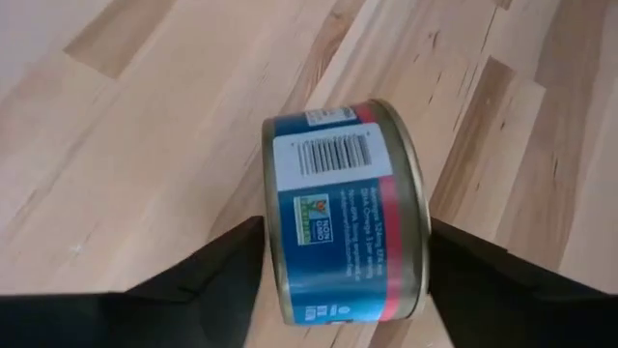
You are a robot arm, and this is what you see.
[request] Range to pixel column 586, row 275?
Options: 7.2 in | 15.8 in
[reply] 7.2 in
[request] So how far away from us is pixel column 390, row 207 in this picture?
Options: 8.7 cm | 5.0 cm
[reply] 8.7 cm
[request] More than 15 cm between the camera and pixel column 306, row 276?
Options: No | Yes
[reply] No
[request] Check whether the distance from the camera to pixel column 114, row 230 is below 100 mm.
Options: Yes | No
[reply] No
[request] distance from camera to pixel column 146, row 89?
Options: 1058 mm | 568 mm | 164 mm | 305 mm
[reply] 164 mm
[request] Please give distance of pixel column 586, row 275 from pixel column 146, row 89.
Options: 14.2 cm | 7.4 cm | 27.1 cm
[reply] 27.1 cm
